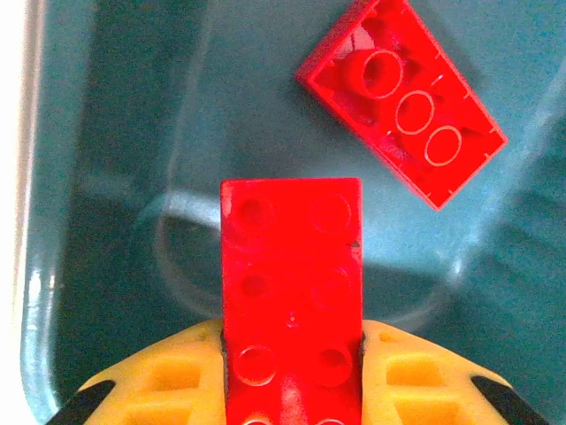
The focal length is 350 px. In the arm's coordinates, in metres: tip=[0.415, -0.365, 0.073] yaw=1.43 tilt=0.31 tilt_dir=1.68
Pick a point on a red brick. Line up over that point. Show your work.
Red brick: pixel (292, 283)
Going straight down, the gripper lands at: (292, 339)
Error right in the picture: about -0.002 m
Error up in the picture: about 0.022 m
Picture right, in the arm's axes = (cos(yaw), sin(yaw)) = (cos(1.43), sin(1.43)) = (0.140, 0.990)
Picture up, in the arm's axes = (-sin(yaw), cos(yaw)) = (-0.990, 0.140)
Move = error right * picture right + error up * picture up = -0.002 * (0.140, 0.990) + 0.022 * (-0.990, 0.140) = (-0.022, 0.001) m
New position = tip + move = (0.415, -0.365) + (-0.022, 0.001) = (0.393, -0.364) m
Length of the move = sqrt((-0.022)^2 + 0.001^2) = 0.022 m
Already lined up (within 0.02 m)? 0.022 >= 0.02, so no
